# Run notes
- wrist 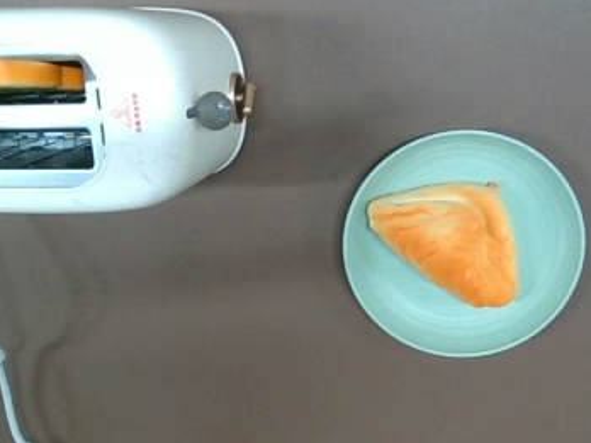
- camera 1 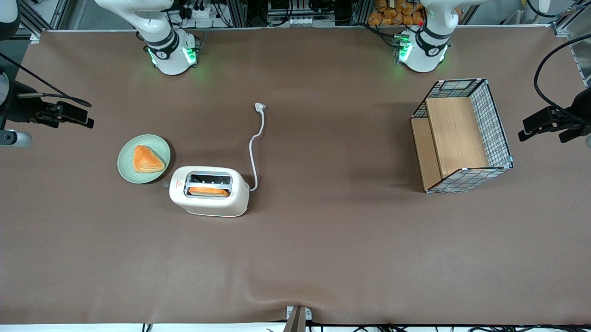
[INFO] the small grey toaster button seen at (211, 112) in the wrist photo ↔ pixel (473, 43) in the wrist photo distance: 9.0 inches
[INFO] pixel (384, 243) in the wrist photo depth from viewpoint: 22.2 inches
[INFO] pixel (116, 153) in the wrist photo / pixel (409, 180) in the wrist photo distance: 9.7 inches
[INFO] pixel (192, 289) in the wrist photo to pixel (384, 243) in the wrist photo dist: 7.3 inches
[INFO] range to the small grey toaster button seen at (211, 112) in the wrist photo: 16.4 inches
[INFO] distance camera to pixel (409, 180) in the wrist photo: 21.6 inches
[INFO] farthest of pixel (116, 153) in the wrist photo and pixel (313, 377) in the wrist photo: Pixel (313, 377) in the wrist photo
